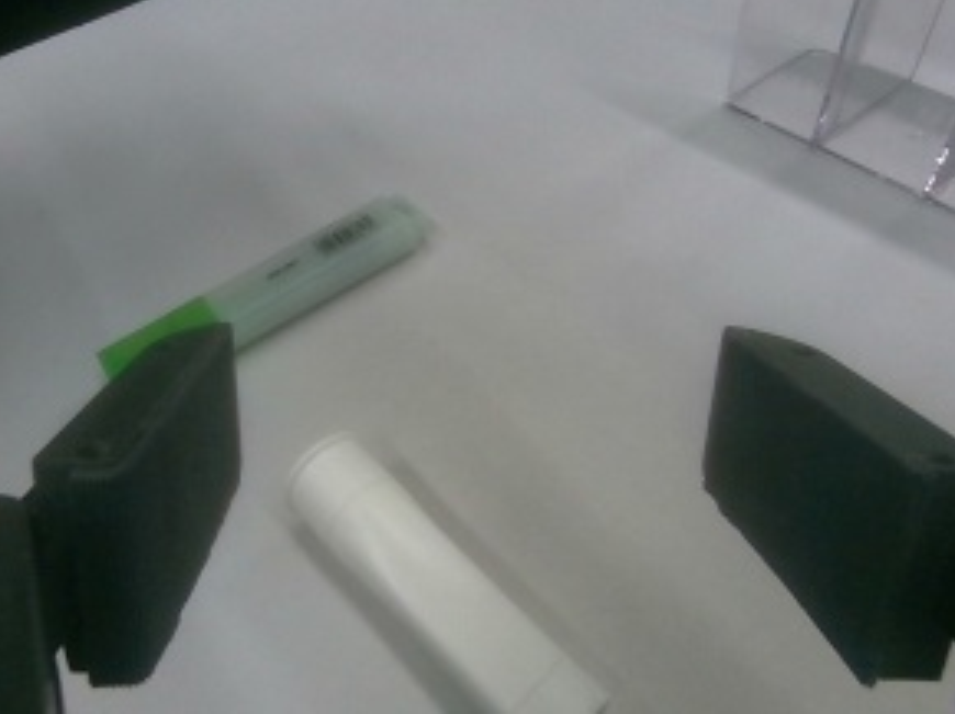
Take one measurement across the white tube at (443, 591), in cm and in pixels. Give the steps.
Physical span ≈ 2.1 cm
Endpoints: (405, 630), (473, 563)
Span in the image = sqrt((473 - 405)^2 + (630 - 563)^2) = 95 px
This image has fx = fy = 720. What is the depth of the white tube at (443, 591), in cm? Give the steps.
Depth = focal length * physical span / span in the image = 720 * 2.1 / 95 = 15.9 cm
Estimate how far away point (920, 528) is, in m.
0.067
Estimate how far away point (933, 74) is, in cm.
21.4
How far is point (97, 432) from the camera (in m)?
0.072
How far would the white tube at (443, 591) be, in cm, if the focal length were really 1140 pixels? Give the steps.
Depth = focal length * physical span / span in the image = 1140 * 2.1 / 95 = 25.2 cm
